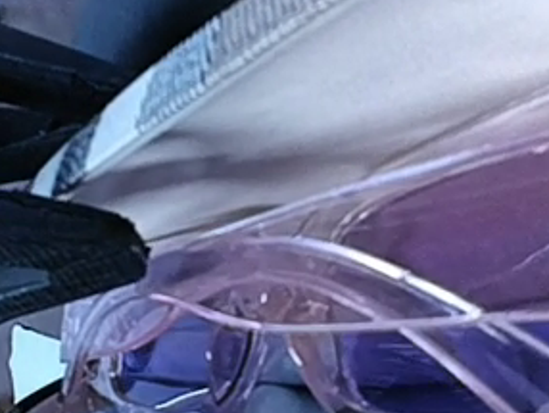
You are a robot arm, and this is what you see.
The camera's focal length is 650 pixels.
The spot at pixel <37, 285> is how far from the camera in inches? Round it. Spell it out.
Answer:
four inches
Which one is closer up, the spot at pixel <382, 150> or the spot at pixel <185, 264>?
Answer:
the spot at pixel <382, 150>
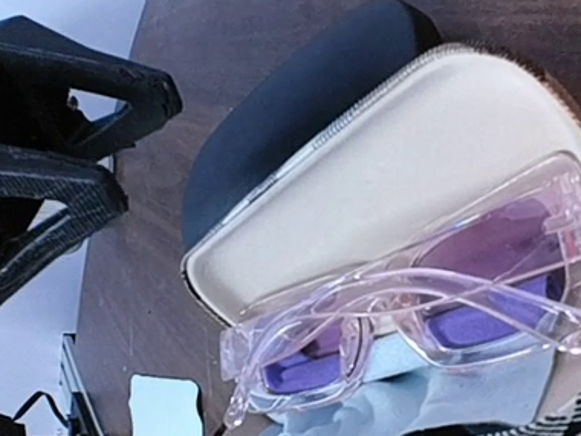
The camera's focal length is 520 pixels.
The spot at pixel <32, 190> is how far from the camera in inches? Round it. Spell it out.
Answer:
five inches
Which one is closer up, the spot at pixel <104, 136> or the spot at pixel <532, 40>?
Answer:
the spot at pixel <532, 40>
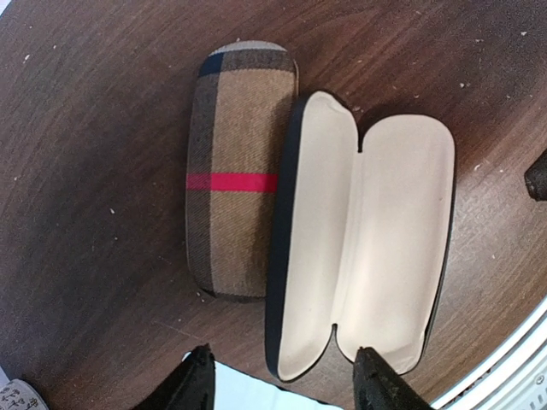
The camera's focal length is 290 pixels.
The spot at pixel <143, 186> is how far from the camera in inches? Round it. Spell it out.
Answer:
eight inches
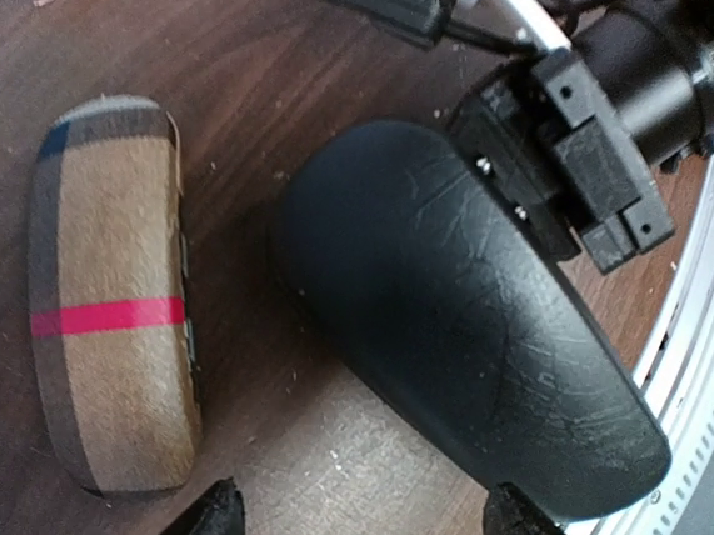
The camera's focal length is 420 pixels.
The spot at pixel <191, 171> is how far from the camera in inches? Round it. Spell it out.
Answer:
seven inches
